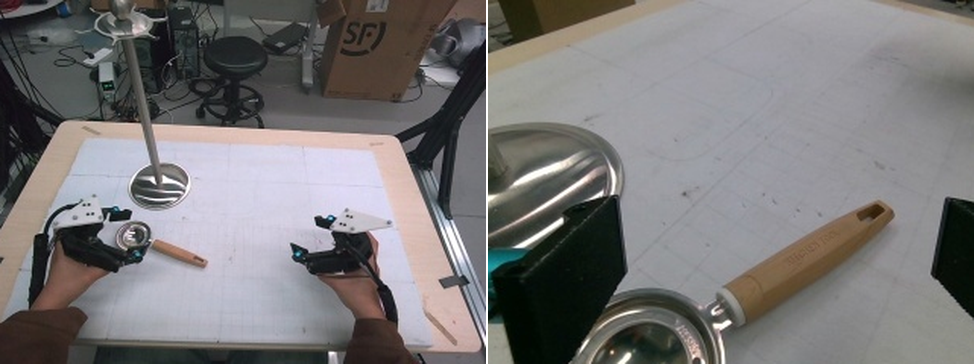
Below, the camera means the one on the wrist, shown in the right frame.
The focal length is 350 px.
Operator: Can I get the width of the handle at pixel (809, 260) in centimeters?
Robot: 2.1 centimetres.
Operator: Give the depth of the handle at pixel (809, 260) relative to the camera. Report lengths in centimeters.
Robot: 18.1 centimetres.
